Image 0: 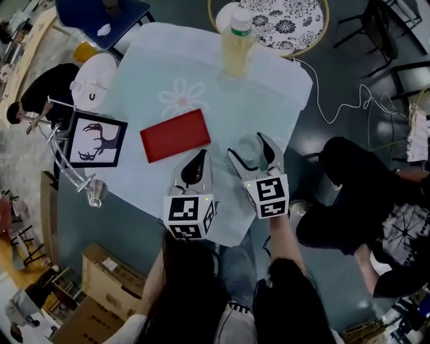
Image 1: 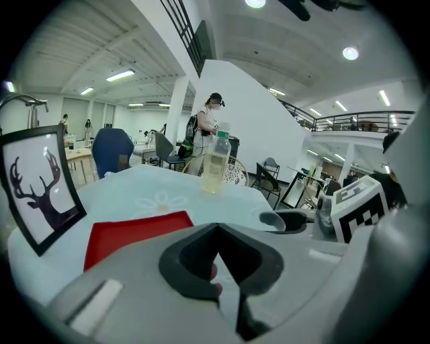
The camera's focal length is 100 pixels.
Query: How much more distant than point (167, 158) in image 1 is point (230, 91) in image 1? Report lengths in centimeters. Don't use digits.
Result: one hundred twenty-two centimetres
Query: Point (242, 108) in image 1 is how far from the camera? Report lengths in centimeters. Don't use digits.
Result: two hundred seventy-one centimetres
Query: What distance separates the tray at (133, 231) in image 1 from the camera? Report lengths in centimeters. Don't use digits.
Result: fourteen centimetres
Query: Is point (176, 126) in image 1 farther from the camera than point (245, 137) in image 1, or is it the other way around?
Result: point (245, 137) in image 1
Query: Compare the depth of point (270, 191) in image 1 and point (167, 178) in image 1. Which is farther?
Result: point (270, 191) in image 1
